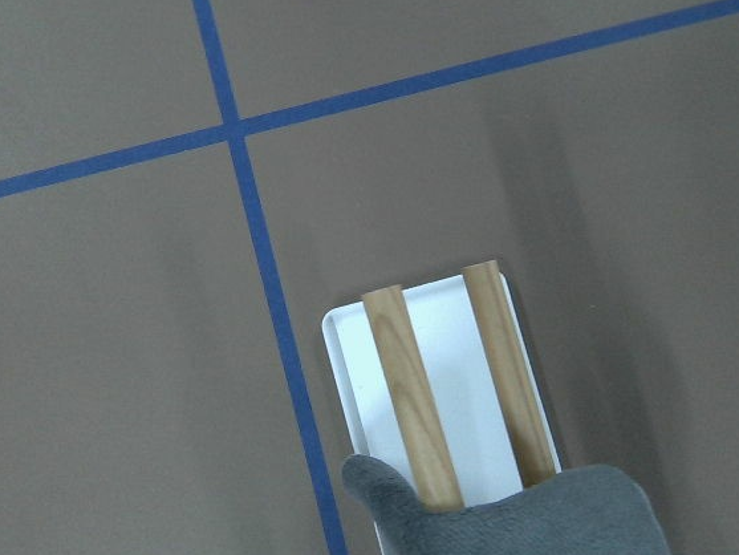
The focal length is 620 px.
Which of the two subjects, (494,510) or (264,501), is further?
(264,501)

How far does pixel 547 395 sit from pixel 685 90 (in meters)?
0.19

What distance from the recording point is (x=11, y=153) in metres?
0.35

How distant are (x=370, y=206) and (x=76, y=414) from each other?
0.653 feet

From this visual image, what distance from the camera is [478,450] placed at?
33.5cm

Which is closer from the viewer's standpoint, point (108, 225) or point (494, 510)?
point (494, 510)

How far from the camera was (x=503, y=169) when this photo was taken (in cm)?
34.2

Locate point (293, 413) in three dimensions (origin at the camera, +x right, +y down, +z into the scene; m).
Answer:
(-0.041, 0.074, 0.339)

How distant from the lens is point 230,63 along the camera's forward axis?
0.35 m

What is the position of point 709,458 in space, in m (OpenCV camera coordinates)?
(0.183, 0.097, 0.331)

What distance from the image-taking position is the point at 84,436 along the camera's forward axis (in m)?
0.34

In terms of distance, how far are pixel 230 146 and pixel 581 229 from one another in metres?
0.20

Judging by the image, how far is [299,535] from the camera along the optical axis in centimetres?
33.6

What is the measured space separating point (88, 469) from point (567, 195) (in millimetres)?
303

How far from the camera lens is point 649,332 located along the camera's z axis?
13.19 inches

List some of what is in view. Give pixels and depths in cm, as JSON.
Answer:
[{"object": "two-dowel wooden rack", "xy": [409, 396], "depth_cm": 22.9}]

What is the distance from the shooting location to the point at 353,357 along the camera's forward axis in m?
0.34
